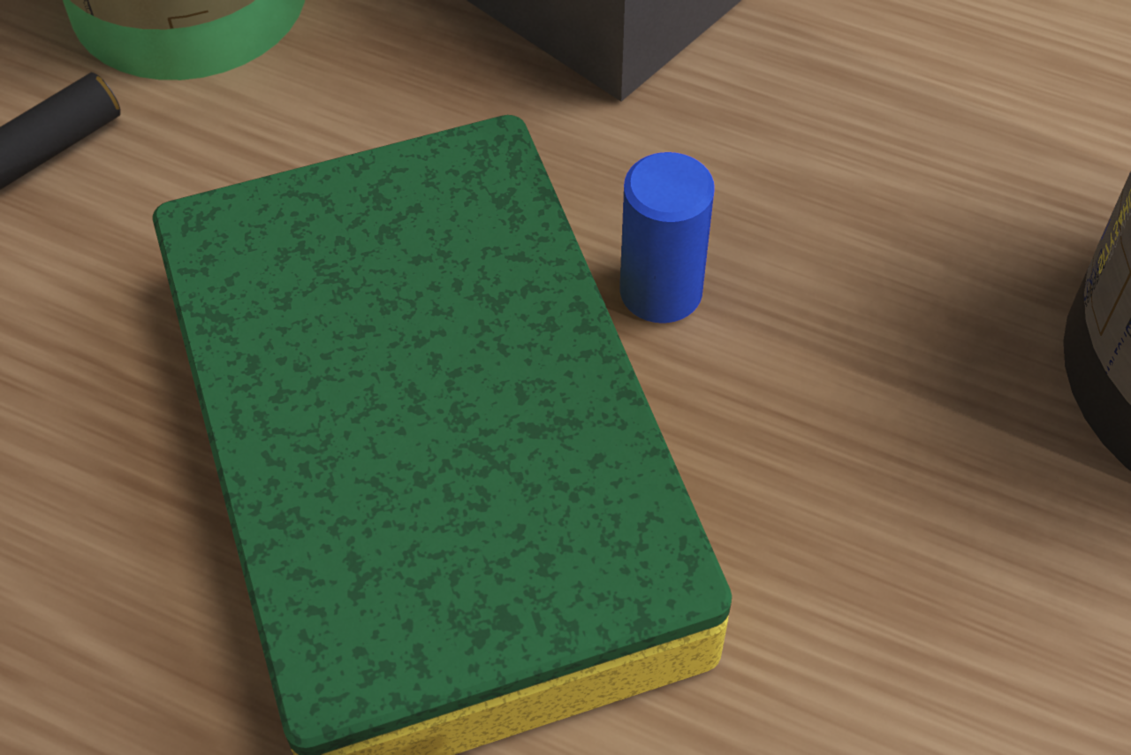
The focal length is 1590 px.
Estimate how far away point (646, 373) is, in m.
0.300
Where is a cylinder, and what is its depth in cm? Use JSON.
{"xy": [665, 236], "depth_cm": 28.3}
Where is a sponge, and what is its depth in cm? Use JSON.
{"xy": [434, 449], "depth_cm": 26.2}
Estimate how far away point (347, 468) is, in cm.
26.0
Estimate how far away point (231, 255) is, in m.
0.285
